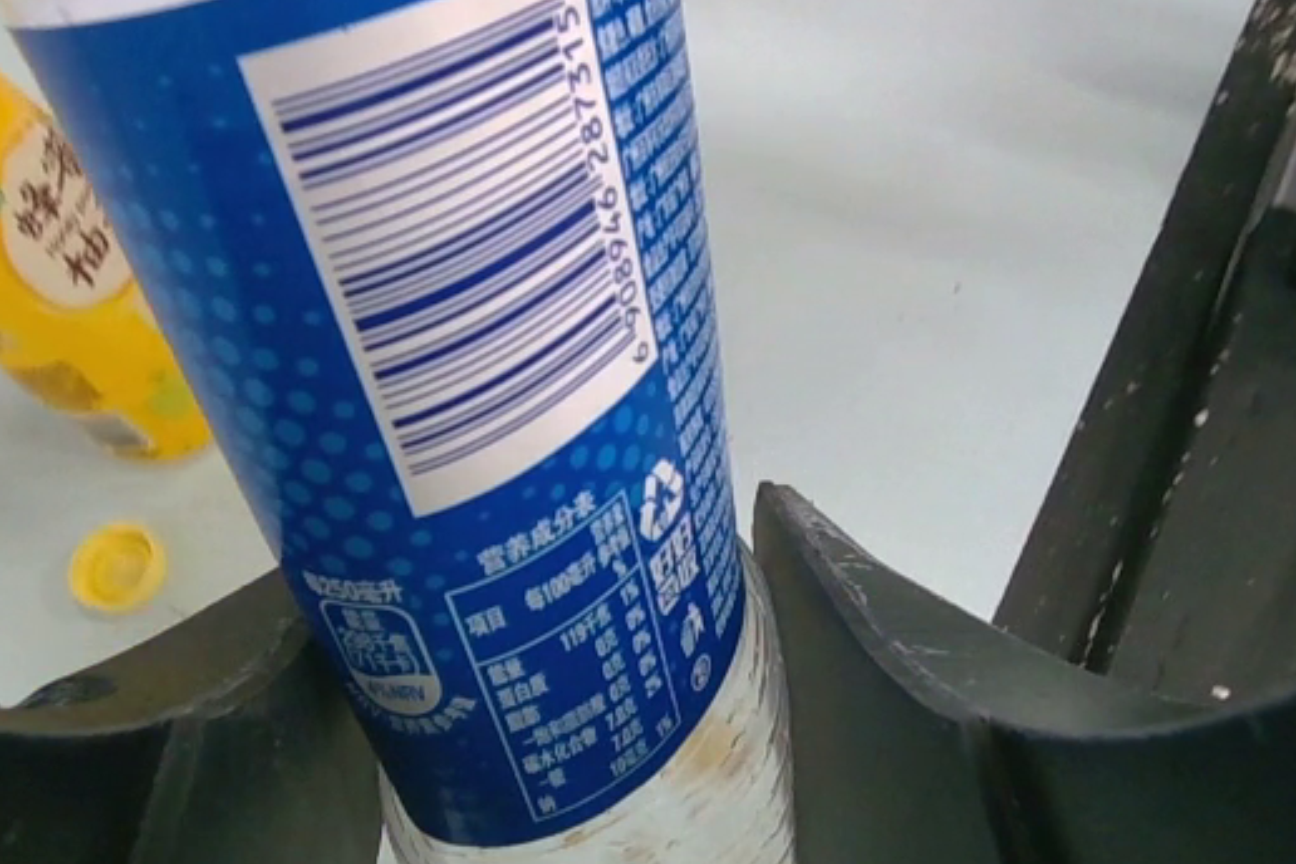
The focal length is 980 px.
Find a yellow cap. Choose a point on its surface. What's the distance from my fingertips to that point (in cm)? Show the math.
Where the fingertips would meet: at (591, 509), depth ≈ 14.9 cm
Yellow cap: at (119, 566), depth ≈ 34.1 cm
Forward = object depth − fingertip depth = 34.1 − 14.9 = 19.2 cm
Right of the fingertips ≈ -16.8 cm
Down from the fingertips ≈ 4.3 cm
Straight-line distance = √(forward² + right² + down²) = √(19.2² + (-16.8)² + 4.3²) = 25.9 cm
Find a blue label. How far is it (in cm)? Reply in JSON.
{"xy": [398, 177], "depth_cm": 6.6}
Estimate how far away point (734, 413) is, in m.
0.34
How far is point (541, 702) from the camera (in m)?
0.09
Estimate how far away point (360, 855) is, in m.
0.11
